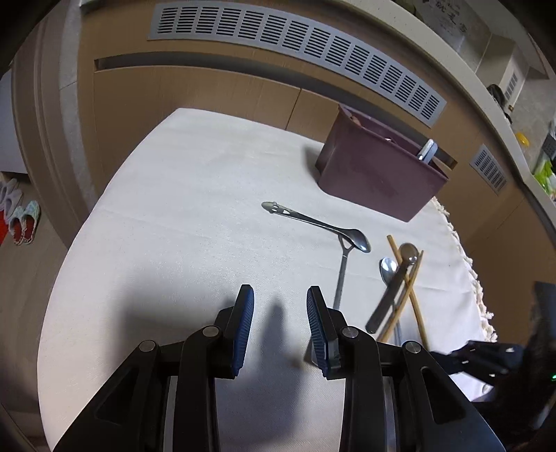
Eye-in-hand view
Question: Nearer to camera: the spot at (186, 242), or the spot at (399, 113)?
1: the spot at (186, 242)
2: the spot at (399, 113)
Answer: 1

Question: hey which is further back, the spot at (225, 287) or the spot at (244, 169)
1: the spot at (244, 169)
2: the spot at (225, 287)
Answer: 1

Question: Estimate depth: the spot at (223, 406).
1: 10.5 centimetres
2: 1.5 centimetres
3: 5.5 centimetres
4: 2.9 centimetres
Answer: 1

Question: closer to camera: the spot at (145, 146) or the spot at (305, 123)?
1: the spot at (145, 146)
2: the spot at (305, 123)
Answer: 1

